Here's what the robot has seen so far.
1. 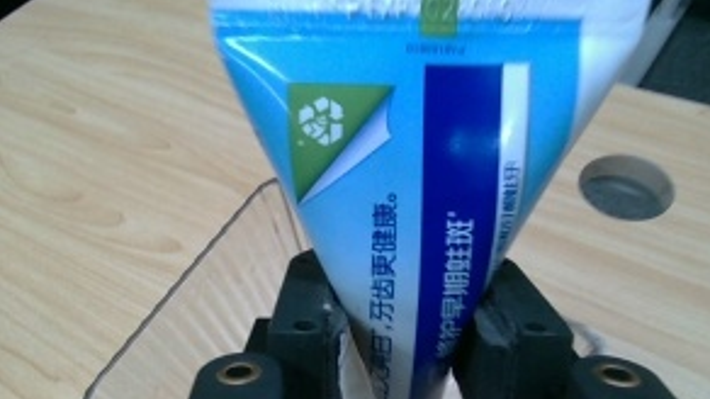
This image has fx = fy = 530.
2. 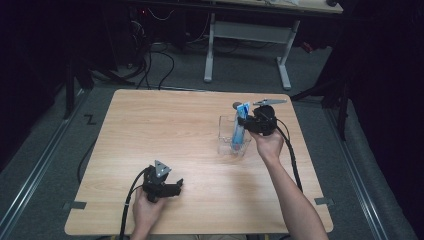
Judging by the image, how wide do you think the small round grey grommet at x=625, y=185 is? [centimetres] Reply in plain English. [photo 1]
The true width of the small round grey grommet at x=625, y=185 is 5.0 cm.
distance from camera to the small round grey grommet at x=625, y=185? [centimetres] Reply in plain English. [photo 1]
The depth of the small round grey grommet at x=625, y=185 is 30.0 cm.
